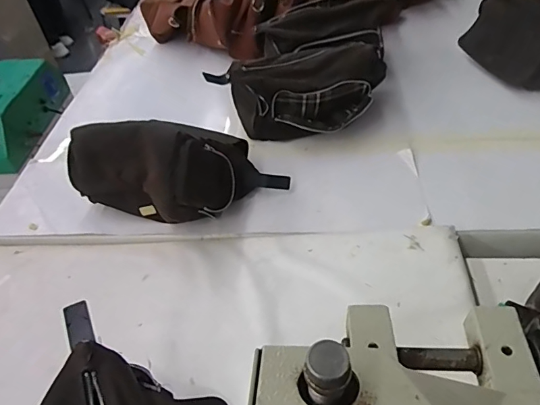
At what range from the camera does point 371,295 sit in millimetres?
616

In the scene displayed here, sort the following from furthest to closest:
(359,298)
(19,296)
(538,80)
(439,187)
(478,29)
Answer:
(478,29) → (538,80) → (439,187) → (19,296) → (359,298)

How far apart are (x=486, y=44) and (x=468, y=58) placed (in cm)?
5.0

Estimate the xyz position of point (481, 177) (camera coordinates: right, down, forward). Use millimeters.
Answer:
(382, -43, 796)

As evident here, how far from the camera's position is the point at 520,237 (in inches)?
27.65

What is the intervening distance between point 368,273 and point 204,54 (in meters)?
0.88

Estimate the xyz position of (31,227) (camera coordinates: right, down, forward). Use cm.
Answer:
(-42.0, 4.6, 77.2)

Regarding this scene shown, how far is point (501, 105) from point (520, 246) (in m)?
0.41

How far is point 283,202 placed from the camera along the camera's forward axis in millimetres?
781

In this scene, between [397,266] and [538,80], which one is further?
[538,80]

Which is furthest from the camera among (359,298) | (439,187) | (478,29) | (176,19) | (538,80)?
(176,19)

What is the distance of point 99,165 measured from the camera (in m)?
0.73

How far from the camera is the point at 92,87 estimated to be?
1149 millimetres

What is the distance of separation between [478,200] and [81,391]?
669 millimetres

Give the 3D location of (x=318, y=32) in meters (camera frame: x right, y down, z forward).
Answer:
(0.107, -0.366, 0.991)

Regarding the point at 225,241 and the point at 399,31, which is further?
the point at 399,31

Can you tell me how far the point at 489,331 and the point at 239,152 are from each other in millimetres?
632

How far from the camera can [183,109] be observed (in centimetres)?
116.7

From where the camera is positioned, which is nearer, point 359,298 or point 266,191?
point 359,298

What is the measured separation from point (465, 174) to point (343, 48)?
1.148ft

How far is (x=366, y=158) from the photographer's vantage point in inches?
34.33

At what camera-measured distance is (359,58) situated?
2.958ft

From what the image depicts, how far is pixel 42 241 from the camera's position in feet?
2.51
